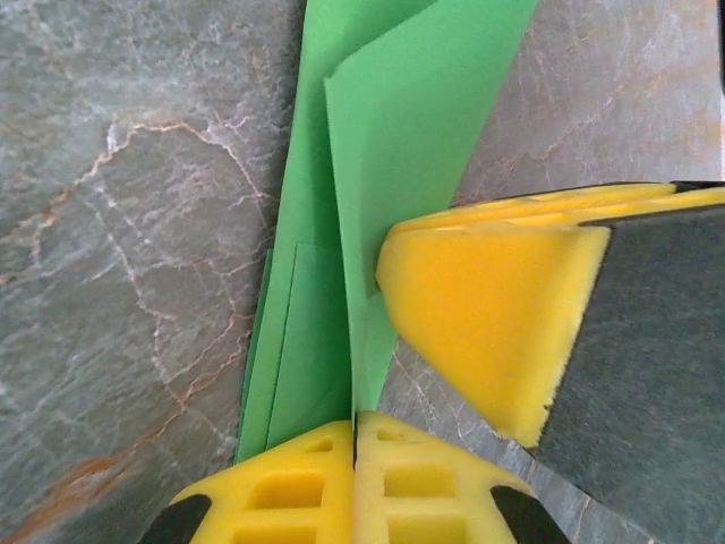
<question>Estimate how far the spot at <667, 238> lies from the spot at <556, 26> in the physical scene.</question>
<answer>14.7cm</answer>
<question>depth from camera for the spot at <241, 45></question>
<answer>7.9cm</answer>
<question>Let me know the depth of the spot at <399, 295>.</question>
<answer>8.2cm</answer>
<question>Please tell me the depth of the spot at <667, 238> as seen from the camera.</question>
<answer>5.6cm</answer>
